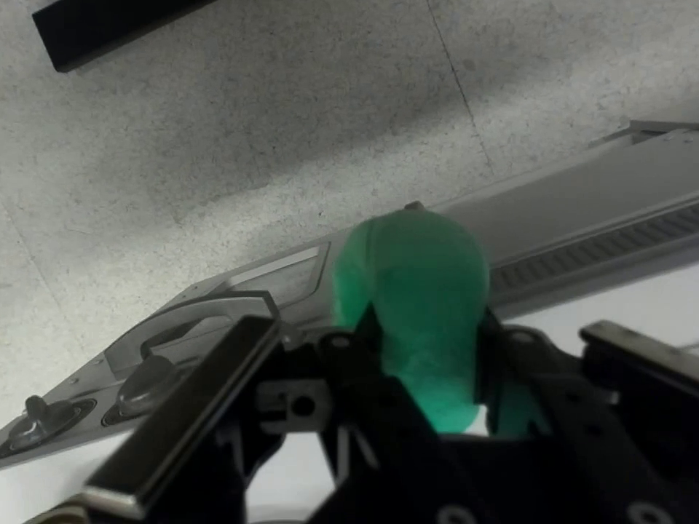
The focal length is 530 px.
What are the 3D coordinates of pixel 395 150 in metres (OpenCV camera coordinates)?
(0.055, -0.133, 0.639)

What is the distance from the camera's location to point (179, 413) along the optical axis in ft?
0.32

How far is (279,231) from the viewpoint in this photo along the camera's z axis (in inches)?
27.12

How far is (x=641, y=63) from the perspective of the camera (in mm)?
573

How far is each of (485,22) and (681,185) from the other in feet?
1.28

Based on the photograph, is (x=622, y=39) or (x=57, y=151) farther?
(x=57, y=151)

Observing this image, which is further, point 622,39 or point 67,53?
point 67,53

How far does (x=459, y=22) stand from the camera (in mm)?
591

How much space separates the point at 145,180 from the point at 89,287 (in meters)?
0.18

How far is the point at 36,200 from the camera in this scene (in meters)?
0.73

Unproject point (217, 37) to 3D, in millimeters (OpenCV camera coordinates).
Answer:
(-159, -270, 638)

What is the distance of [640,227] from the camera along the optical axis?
0.24 meters

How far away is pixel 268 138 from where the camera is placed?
0.66 metres

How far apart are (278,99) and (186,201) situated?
18.2 cm

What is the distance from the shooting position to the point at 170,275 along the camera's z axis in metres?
0.73

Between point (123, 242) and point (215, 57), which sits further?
point (123, 242)

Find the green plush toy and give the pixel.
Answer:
(420, 270)

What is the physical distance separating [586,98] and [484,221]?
308 mm
